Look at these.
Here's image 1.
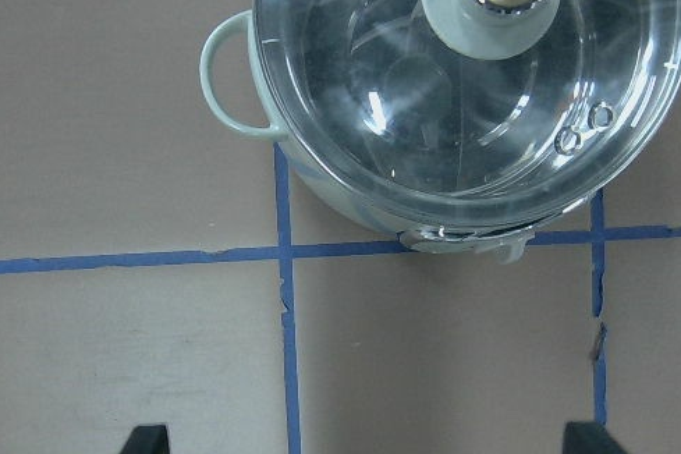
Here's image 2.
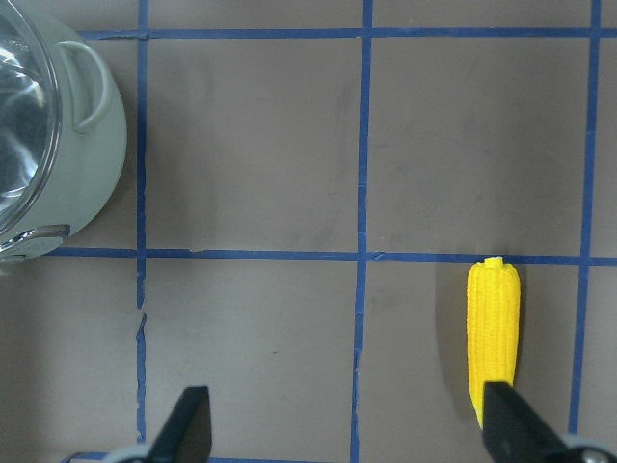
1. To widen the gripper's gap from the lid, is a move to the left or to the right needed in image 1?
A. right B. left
B
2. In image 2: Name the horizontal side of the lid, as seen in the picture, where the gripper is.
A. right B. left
A
